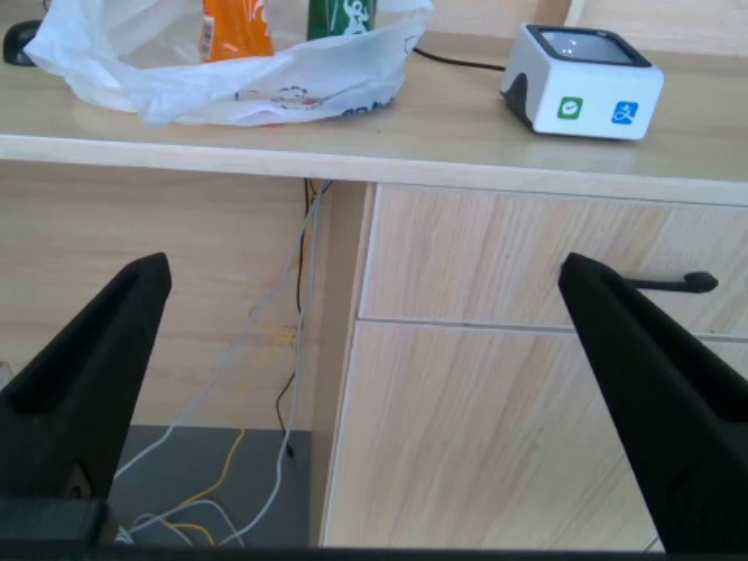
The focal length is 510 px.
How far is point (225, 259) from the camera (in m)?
0.967
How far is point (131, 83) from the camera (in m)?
0.312
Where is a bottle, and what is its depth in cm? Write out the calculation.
Location: (236, 28)
Endpoints: (203, 31), (268, 31)
Span in the image = 268 − 203 = 65 px
True span ≈ 5.9 cm
Distance from the camera = focal length × true span ÷ span in the image = 510 × 5.9 ÷ 65 = 46.3 cm
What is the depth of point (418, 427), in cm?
55.0
